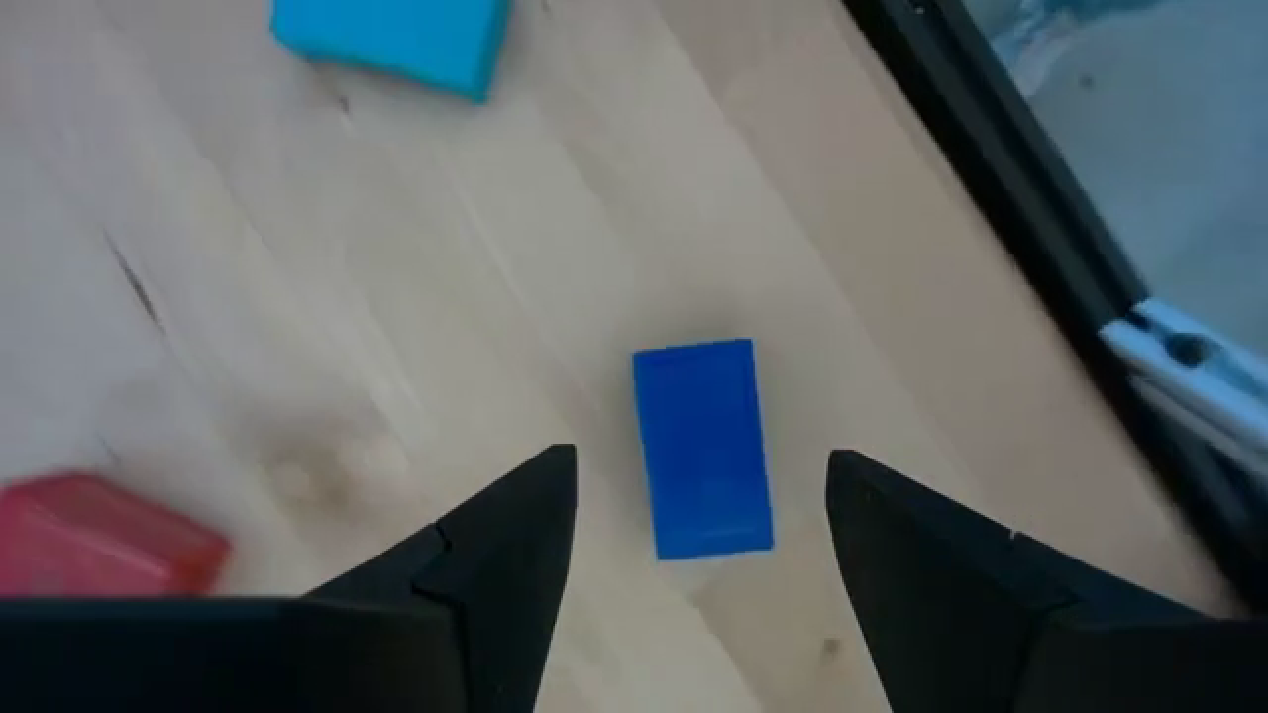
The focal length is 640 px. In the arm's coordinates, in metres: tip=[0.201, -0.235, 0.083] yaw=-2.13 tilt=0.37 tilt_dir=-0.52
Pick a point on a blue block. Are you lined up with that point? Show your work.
Blue block: pixel (702, 446)
Where the gripper would land: (680, 434)
Offset right in the image ≈ 0.006 m
Offset up in the image ≈ -0.003 m
Image right, in the arm's axes = (cos(yaw), sin(yaw)) = (cos(-2.13), sin(-2.13)) = (-0.531, -0.848)
Image up, in the arm's axes = (-sin(yaw), cos(yaw)) = (0.848, -0.531)
Move = offset right × image right + offset up × image up = 0.006 × (-0.531, -0.848) + (-0.003) × (0.848, -0.531) = (-0.006, -0.003) m
New position = tip + move = (0.201, -0.235) + (-0.006, -0.003) = (0.195, -0.238) m
Length of the move = √((-0.006)² + (-0.003)²) = 0.007 m
Lined up (within 0.02 m)? 0.007 < 0.02, so yes
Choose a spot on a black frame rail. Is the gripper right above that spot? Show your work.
Black frame rail: pixel (1031, 218)
Where the gripper would land: (680, 434)
Offset right in the image ≈ 0.106 m
Offset up in the image ≈ 0.064 m
Image right, in the arm's axes = (cos(yaw), sin(yaw)) = (cos(-2.13), sin(-2.13)) = (-0.531, -0.848)
Image up, in the arm's axes = (-sin(yaw), cos(yaw)) = (0.848, -0.531)
Move = offset right × image right + offset up × image up = 0.106 × (-0.531, -0.848) + 0.064 × (0.848, -0.531) = (-0.002, -0.124) m
New position = tip + move = (0.201, -0.235) + (-0.002, -0.124) = (0.199, -0.359) m
Length of the move = √((-0.002)² + (-0.124)²) = 0.124 m
Lined up (within 0.02 m)? 0.124 ≥ 0.02, so no
